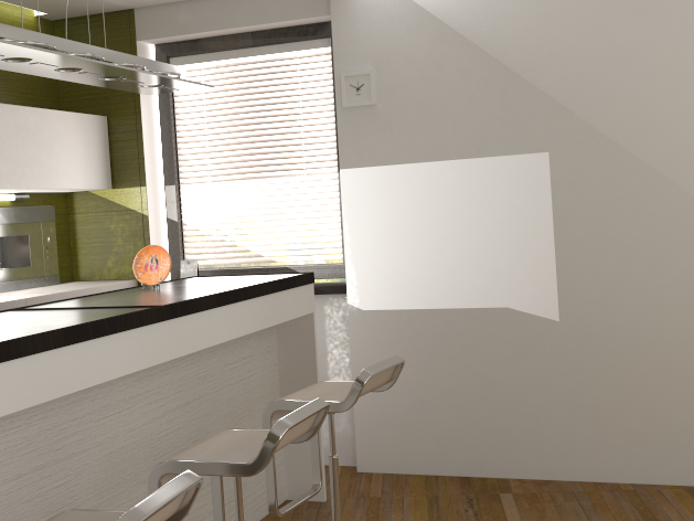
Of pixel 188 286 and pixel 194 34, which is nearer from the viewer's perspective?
pixel 188 286

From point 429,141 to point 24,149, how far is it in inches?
82.6

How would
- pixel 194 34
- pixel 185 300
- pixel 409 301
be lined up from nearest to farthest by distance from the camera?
1. pixel 185 300
2. pixel 409 301
3. pixel 194 34

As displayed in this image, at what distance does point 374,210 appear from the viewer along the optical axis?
17.0ft

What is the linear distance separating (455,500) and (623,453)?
88cm

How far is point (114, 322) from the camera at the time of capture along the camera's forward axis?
3.07 meters

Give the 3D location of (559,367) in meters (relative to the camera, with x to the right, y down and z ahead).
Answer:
(1.06, 0.53, 4.93)

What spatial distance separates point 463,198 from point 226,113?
1.59 meters

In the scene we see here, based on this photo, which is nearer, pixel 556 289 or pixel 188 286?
pixel 188 286

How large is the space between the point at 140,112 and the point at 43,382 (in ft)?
10.6

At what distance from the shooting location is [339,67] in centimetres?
519

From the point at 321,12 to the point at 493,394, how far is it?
2237 millimetres

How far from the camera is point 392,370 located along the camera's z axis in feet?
12.5

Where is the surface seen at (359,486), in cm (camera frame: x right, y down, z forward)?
(6, 117, 505)

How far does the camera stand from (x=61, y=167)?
5.32m

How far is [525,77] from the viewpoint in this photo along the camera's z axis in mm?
4886

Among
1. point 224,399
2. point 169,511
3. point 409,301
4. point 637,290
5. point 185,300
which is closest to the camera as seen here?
point 169,511

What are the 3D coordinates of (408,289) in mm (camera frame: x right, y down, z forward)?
(323, 154, 5156)

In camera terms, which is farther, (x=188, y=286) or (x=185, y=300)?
(x=188, y=286)

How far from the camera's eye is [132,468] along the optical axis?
3530mm

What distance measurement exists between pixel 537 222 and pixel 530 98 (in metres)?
0.61

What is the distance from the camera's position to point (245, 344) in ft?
14.7

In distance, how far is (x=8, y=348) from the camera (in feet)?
8.46
